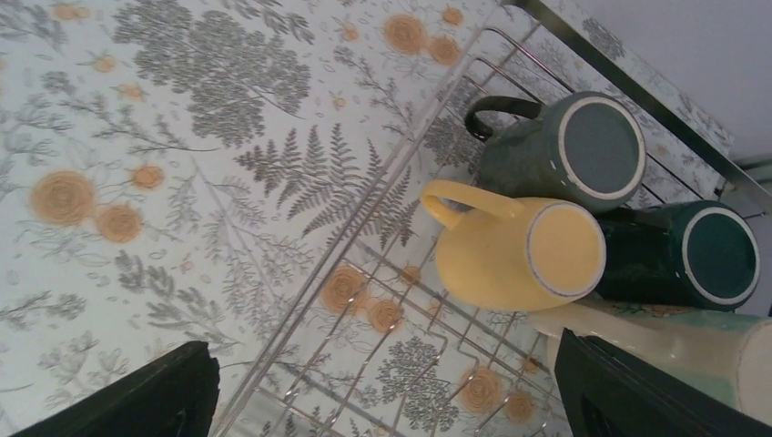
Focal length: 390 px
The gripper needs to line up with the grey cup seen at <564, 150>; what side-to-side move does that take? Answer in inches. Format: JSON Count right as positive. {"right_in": 4.3}
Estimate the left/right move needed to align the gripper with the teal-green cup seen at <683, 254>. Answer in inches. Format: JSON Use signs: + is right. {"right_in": 7.8}
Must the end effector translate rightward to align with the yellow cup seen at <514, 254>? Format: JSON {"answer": true}
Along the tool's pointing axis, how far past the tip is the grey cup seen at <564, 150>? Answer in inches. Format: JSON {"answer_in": 7.1}
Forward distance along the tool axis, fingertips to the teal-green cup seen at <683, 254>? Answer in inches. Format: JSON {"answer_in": 6.6}
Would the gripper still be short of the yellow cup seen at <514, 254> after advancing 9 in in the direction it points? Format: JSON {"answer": false}
